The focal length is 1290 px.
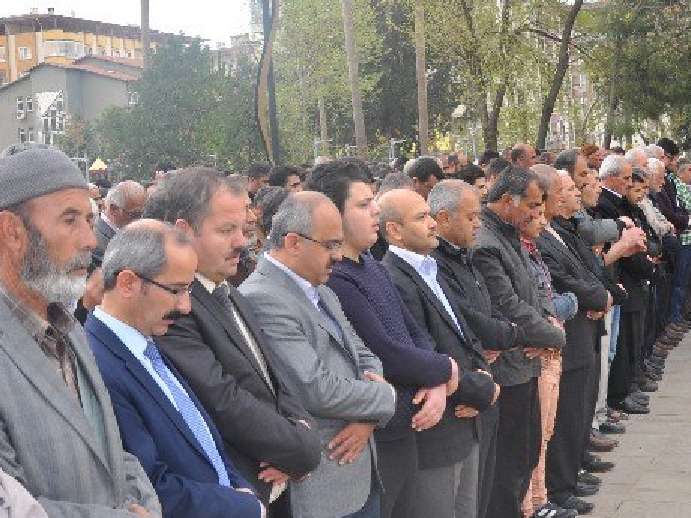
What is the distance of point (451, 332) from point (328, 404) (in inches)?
50.9

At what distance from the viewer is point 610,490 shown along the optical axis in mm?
7728

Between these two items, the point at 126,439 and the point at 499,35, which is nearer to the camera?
the point at 126,439

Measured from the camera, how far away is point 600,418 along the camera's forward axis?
958 cm

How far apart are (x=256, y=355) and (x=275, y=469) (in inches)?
14.1

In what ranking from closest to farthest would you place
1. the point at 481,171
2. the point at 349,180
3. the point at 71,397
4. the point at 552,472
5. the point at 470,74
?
1. the point at 71,397
2. the point at 349,180
3. the point at 552,472
4. the point at 481,171
5. the point at 470,74

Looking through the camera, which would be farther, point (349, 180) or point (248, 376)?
point (349, 180)

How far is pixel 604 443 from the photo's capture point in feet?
28.6

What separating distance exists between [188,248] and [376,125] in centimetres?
5464

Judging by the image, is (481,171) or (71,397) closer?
(71,397)

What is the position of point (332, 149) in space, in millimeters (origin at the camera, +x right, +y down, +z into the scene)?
(-595, -5122, 59780)

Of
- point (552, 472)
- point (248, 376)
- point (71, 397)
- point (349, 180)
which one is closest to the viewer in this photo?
point (71, 397)

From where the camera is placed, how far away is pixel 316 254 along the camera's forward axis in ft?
14.7

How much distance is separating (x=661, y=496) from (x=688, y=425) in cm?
188

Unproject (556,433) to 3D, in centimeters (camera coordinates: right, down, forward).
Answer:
(121, 100, 744)

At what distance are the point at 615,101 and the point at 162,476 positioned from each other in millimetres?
36793

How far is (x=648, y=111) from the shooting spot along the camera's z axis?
40391mm

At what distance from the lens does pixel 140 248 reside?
11.9 ft

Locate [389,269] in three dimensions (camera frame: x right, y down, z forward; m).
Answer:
(0.19, 0.04, 5.47)

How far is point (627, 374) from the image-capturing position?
985 centimetres

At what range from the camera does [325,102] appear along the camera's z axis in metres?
59.2

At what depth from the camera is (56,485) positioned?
3121 mm

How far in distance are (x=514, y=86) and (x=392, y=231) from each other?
3511 centimetres
